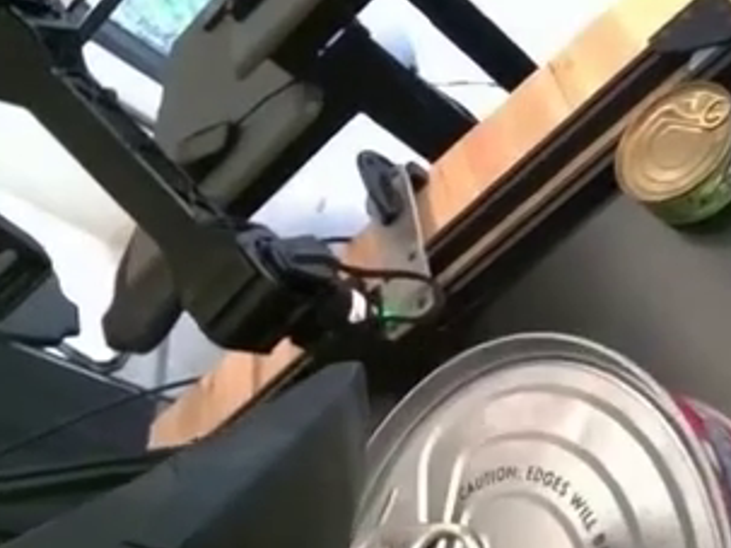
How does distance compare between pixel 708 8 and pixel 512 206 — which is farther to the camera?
pixel 512 206

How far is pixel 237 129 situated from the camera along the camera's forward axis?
3.147ft

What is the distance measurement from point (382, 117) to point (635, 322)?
0.489m

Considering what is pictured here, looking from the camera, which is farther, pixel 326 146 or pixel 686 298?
pixel 326 146

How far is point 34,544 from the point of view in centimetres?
6.7

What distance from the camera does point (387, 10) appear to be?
2.938ft

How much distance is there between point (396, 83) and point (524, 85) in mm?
221

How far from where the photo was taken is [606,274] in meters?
0.497

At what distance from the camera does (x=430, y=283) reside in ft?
1.993

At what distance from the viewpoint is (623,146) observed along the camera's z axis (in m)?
0.494

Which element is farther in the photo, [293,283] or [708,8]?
[293,283]

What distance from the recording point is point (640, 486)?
14.2cm

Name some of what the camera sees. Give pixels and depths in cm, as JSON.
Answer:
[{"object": "green-labelled can", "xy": [686, 150], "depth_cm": 44.9}]

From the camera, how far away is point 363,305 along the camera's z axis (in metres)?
0.636

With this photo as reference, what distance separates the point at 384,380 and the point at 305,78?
0.402 m

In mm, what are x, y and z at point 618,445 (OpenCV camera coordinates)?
(50, 34, 148)

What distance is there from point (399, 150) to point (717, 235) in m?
0.498

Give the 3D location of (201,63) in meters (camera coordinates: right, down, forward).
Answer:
(-0.226, -0.300, 1.176)
